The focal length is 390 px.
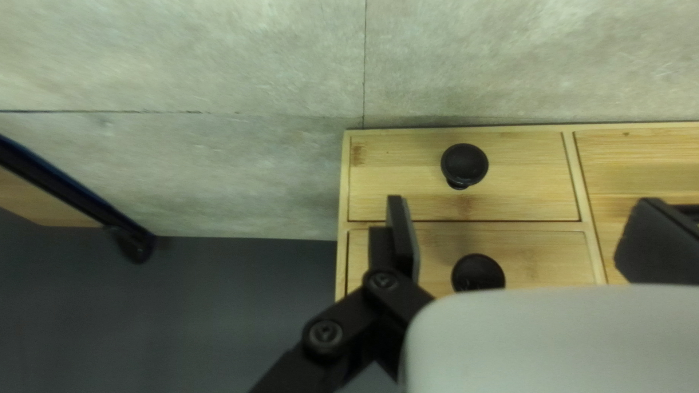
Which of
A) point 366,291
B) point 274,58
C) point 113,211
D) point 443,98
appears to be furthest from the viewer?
point 113,211

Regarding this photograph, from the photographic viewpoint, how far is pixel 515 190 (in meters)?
0.272

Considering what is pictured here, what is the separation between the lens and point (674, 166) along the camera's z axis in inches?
10.61

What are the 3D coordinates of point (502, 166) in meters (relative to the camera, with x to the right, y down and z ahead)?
(0.110, -0.022, 0.281)

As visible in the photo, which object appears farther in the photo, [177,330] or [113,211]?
[177,330]

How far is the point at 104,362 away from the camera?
1.825 feet

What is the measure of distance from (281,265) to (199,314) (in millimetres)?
137

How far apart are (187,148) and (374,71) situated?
192 mm

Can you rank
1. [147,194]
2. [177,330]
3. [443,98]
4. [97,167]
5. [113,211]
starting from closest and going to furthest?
[443,98] → [97,167] → [147,194] → [113,211] → [177,330]

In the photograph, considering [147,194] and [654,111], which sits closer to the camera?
[654,111]

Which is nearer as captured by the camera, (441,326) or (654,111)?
(441,326)

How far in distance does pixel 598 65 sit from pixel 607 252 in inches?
4.63

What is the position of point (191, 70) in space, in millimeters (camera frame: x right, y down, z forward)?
(-104, -83, 256)

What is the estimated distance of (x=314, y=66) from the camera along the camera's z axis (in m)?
0.248

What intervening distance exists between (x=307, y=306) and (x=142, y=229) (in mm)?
260

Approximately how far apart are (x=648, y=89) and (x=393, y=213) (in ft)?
0.775

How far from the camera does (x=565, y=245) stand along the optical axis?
0.254 m

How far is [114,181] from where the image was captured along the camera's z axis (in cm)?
41.9

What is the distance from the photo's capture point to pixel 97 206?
0.460 m

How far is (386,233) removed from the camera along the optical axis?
132mm

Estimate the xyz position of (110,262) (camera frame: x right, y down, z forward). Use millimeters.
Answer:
(-366, 102, 596)

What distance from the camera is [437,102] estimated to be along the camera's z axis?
0.910ft

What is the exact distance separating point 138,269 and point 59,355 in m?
0.156
